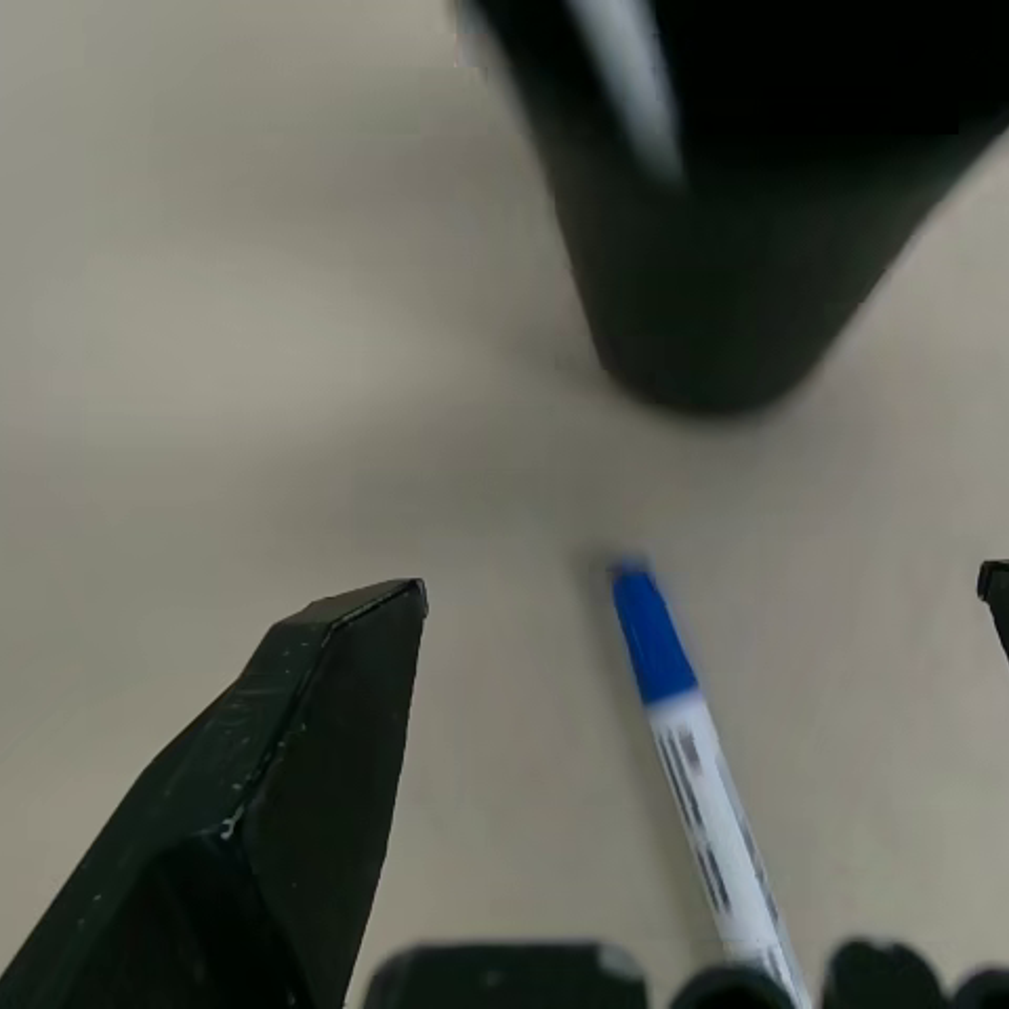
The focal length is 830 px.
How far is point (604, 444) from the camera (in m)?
0.192
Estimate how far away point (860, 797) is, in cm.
17.5
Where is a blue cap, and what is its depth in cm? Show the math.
Location: (661, 667)
Edges: (626, 561), (671, 696)
Span in the image = √((671 - 626)² + (696 - 561)²) = 142 px
Actual span ≈ 3.1 cm
Depth = focal length · actual span / span in the image = 830 · 3.1 / 142 = 18.1 cm
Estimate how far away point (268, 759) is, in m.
0.063
